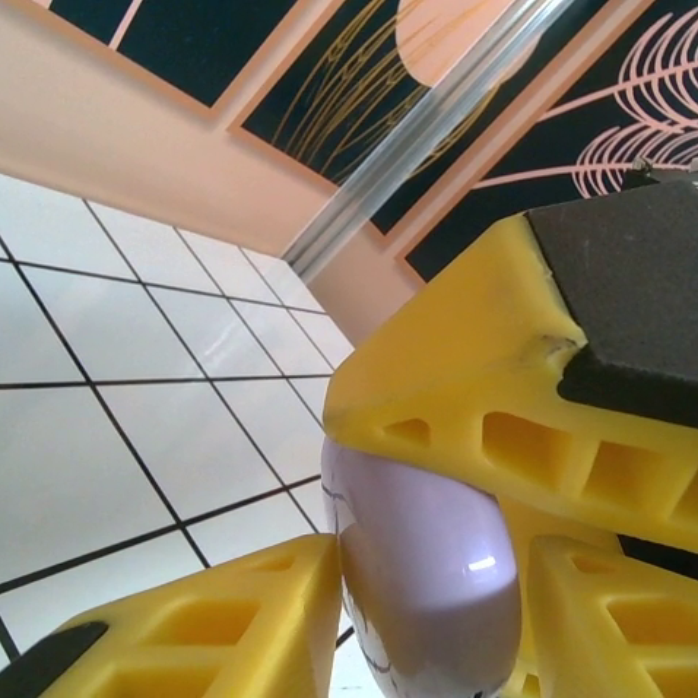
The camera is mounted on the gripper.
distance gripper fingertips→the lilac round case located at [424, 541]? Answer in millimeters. 22mm
